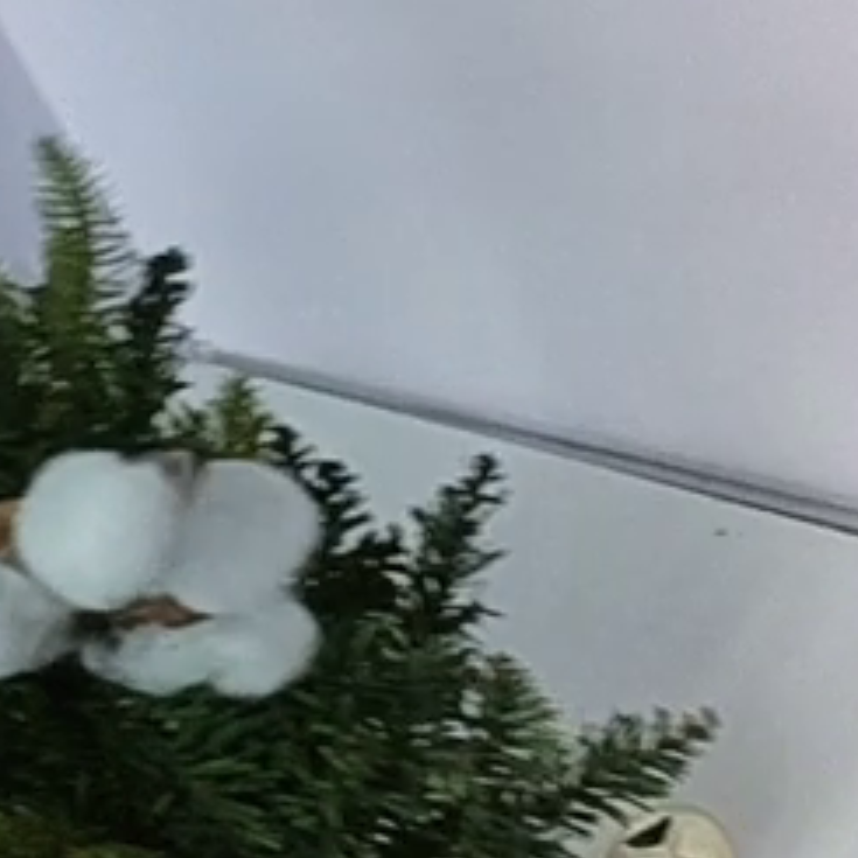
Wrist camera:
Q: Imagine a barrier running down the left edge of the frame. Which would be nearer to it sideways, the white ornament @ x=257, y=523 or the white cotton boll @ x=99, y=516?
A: the white cotton boll
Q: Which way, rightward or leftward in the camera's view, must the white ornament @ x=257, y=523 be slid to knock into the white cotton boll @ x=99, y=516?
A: leftward
